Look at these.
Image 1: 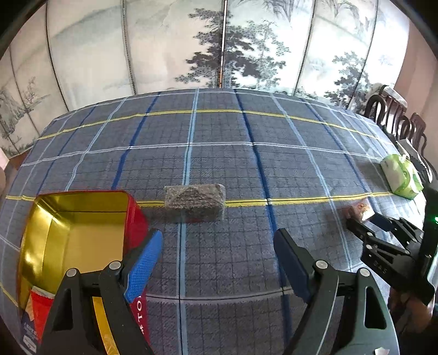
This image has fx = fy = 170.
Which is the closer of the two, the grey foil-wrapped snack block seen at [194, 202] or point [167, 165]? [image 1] The grey foil-wrapped snack block seen at [194, 202]
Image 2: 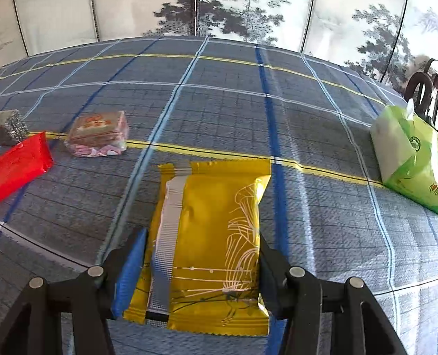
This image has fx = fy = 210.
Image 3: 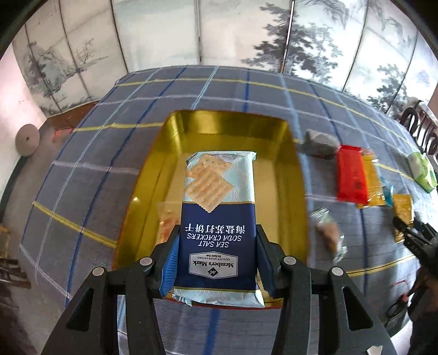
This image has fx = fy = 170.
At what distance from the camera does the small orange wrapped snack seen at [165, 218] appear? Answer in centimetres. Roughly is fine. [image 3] 18 centimetres
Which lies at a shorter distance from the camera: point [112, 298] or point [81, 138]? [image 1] Point [112, 298]
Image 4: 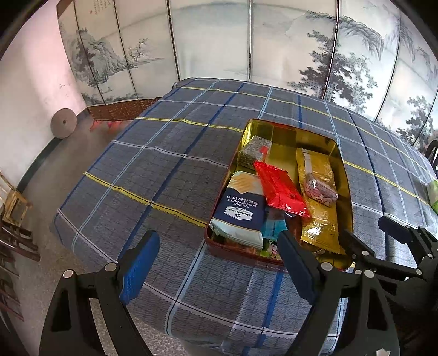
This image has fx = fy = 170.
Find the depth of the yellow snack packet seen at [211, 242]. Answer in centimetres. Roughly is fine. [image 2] 10 centimetres
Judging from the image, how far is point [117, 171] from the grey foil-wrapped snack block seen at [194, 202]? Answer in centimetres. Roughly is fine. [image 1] 15 centimetres
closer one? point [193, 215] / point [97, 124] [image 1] Point [193, 215]
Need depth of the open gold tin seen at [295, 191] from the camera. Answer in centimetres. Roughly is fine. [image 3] 18 centimetres
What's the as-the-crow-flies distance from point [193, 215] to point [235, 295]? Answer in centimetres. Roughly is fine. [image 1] 9 centimetres
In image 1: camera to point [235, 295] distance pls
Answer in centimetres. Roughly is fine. 14 centimetres
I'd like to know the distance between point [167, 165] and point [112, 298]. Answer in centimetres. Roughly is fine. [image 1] 20 centimetres
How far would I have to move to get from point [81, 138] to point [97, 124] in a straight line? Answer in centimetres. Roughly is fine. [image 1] 5 centimetres
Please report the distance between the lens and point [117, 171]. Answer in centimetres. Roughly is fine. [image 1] 22 centimetres
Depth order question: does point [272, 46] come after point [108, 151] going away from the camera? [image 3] Yes
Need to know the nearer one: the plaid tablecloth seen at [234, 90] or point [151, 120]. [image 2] Point [151, 120]
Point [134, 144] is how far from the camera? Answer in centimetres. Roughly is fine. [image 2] 17 centimetres
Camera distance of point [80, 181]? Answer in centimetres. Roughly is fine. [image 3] 23 centimetres
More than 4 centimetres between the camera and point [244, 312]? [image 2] Yes
